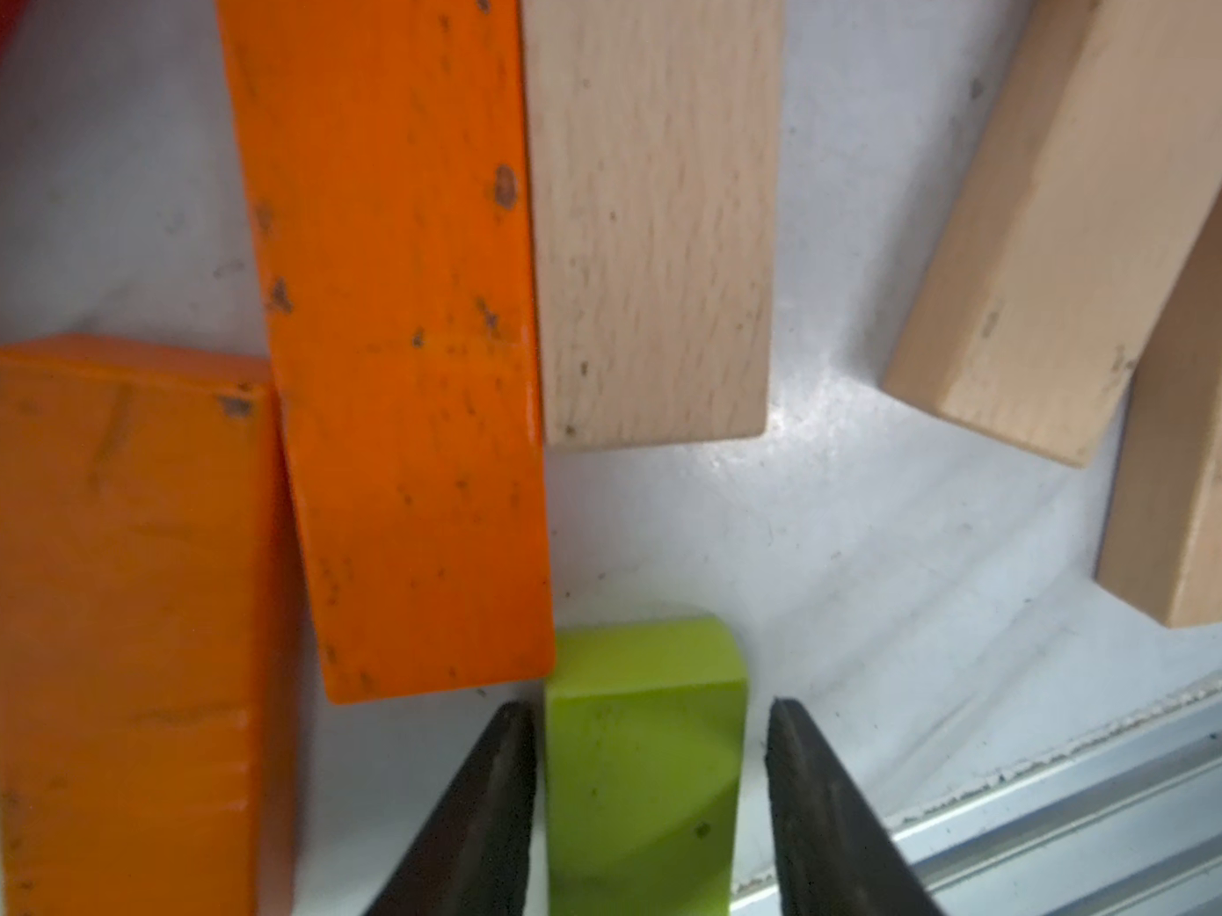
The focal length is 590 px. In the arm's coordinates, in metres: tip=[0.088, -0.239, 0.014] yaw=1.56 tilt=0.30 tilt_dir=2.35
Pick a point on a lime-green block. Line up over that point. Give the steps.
Lime-green block: at (643, 782)
Going straight down, the gripper lands at: (635, 726)
Gap right in the image ≈ -0.002 m
Gap up in the image ≈ 0.004 m
Image right, in the arm's axes = (cos(yaw), sin(yaw)) = (cos(1.56), sin(1.56)) = (0.011, 1.000)
Image up, in the arm's axes = (-sin(yaw), cos(yaw)) = (-1.000, 0.011)
Move = gap right · image right + gap up · image up = -0.002 · (0.011, 1.000) + 0.004 · (-1.000, 0.011) = (-0.004, -0.002) m
New position = tip + move = (0.088, -0.239) + (-0.004, -0.002) = (0.084, -0.241) m
Distance to move = √((-0.004)² + (-0.002)²) = 0.004 m
Lined up already (within 0.02 m)? 0.004 < 0.02, so yes
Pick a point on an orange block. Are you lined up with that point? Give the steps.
Orange block: at (401, 271)
Going straight down, the gripper lands at: (635, 726)
Gap right in the image ≈ -0.028 m
Gap up in the image ≈ 0.069 m
Image right, in the arm's axes = (cos(yaw), sin(yaw)) = (cos(1.56), sin(1.56)) = (0.011, 1.000)
Image up, in the arm's axes = (-sin(yaw), cos(yaw)) = (-1.000, 0.011)
Move = gap right · image right + gap up · image up = -0.028 · (0.011, 1.000) + 0.069 · (-1.000, 0.011) = (-0.069, -0.027) m
New position = tip + move = (0.088, -0.239) + (-0.069, -0.027) = (0.019, -0.266) m
Distance to move = √((-0.069)² + (-0.027)²) = 0.074 m
Lined up (within 0.02 m)? 0.074 ≥ 0.02, so no
